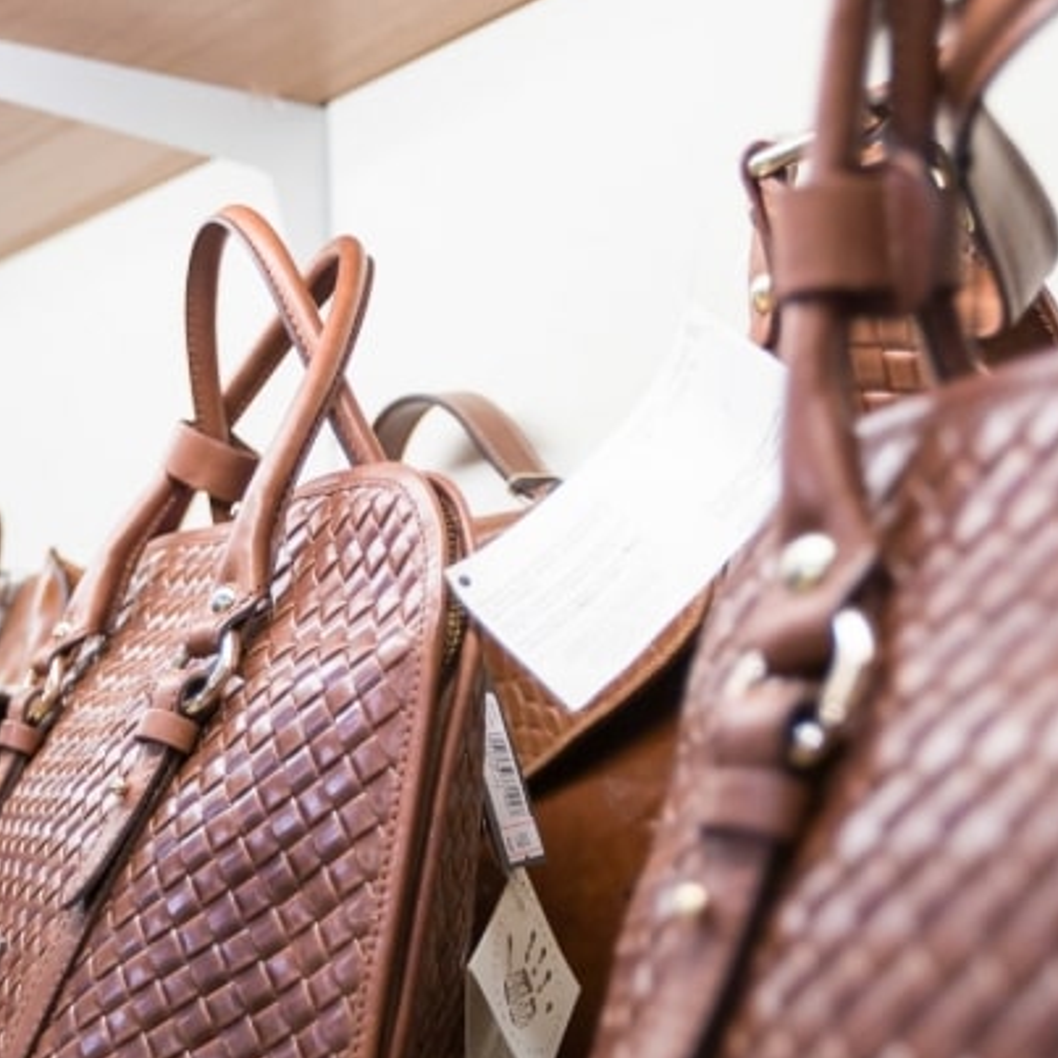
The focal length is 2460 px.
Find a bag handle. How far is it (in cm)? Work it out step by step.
Location: (219, 455)
Opposite edges: (43, 725), (337, 240)
Size in pixels = √((337 − 43)² + (725 − 240)²) = 567 px
Physical size ≈ 19.3 cm
Depth = focal length × physical size ÷ size in pixels = 2460 × 19.3 ÷ 567 = 83.7 cm
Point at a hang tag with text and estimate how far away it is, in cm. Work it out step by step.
Location: (639, 521)
Opposite edges: (518, 660), (770, 355)
Size in pixels = √((770 − 518)² + (660 − 355)²) = 396 px
Physical size ≈ 12.1 cm
Depth = focal length × physical size ÷ size in pixels = 2460 × 12.1 ÷ 396 = 75.2 cm
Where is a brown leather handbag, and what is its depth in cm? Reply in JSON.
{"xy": [224, 941], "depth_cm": 74.5}
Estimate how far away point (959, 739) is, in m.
0.510
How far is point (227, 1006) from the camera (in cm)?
74.2
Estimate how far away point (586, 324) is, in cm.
102.5
